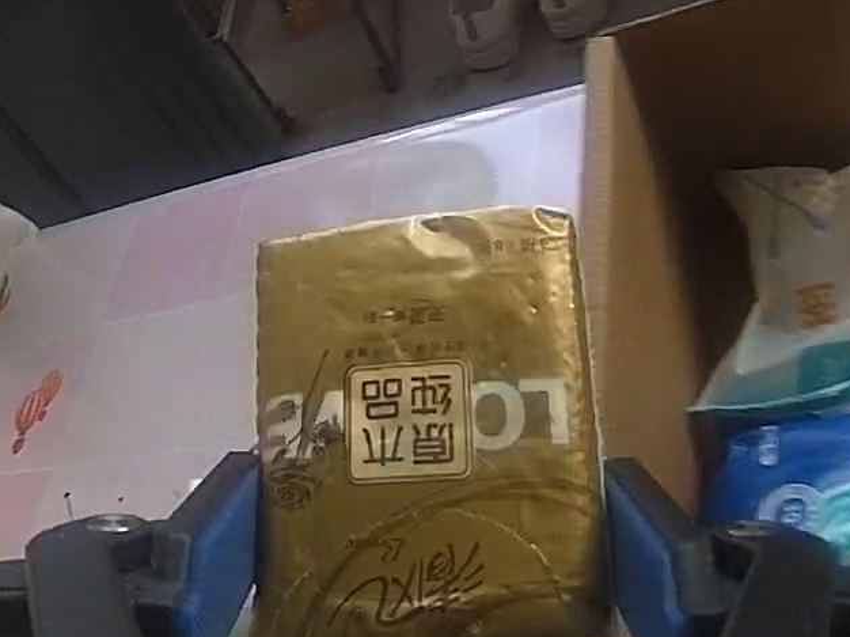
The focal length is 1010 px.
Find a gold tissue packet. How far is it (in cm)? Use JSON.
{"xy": [429, 451], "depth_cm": 12.0}
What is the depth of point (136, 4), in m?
1.001
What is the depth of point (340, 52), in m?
1.570
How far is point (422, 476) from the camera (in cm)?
11.9
